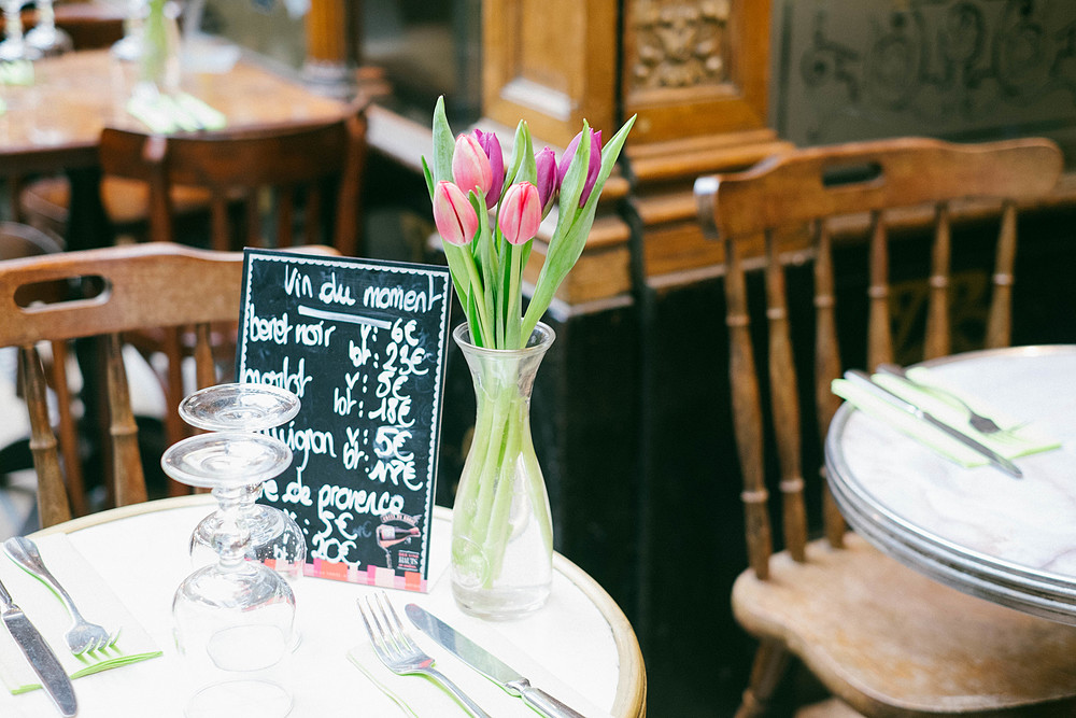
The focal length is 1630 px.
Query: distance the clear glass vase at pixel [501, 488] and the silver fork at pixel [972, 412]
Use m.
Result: About 0.52 m apart.
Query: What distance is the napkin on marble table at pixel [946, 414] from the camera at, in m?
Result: The camera is 1.46 m from the napkin on marble table at pixel [946, 414].
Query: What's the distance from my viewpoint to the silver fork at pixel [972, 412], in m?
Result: Roughly 1.47 m.
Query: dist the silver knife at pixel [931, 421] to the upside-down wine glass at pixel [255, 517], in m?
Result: It's about 0.65 m.
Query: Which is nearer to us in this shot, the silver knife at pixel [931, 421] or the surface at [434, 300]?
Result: The surface at [434, 300].
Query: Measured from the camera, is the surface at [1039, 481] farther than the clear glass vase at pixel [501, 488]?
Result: yes
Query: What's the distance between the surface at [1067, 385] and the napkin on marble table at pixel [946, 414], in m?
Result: About 0.17 m.
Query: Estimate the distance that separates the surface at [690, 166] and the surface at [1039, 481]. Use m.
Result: Close to 0.63 m.
